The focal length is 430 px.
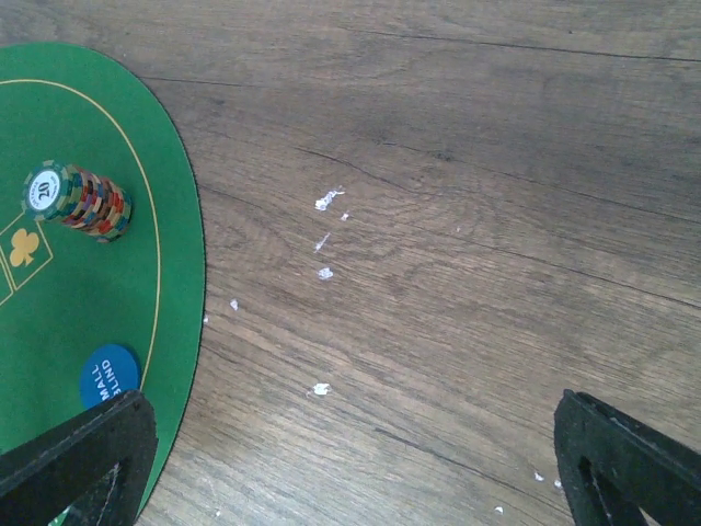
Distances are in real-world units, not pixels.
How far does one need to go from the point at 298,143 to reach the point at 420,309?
134mm

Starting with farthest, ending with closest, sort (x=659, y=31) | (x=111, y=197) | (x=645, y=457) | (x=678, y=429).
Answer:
1. (x=111, y=197)
2. (x=659, y=31)
3. (x=678, y=429)
4. (x=645, y=457)

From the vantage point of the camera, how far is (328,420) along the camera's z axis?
24.0 cm

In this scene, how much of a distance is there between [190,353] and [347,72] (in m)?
0.21

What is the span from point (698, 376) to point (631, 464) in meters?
0.17

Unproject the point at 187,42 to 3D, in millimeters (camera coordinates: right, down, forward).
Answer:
(-124, -171, 327)

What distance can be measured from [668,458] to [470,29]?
26.0cm

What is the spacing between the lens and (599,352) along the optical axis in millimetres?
205

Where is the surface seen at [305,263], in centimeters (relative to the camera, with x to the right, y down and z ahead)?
(-2.6, 0.0, 26.2)

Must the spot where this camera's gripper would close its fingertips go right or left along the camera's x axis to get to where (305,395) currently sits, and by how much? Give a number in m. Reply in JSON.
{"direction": "left", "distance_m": 0.027}

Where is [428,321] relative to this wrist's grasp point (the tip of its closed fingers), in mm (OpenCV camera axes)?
(42, -3, 137)

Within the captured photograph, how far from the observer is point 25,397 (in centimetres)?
30.8

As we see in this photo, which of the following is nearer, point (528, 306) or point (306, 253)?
point (528, 306)

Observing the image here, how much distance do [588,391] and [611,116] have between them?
0.467 ft

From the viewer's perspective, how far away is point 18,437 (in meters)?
0.30

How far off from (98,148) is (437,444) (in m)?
0.32

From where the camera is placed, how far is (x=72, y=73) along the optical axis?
1.177ft

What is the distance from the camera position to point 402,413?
0.23 meters

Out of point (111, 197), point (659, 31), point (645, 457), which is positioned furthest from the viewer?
point (111, 197)

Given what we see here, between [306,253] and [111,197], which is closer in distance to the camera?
[306,253]

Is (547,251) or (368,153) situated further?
(368,153)

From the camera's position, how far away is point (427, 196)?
0.25m

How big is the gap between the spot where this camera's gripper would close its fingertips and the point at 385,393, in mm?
143

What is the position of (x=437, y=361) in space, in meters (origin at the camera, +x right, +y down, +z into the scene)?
(0.047, 0.052, 0.227)

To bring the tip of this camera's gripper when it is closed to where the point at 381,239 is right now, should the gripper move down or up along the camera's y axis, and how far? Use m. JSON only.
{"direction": "up", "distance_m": 0.048}

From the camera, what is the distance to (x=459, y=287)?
231mm

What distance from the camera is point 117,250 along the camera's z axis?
30.7cm
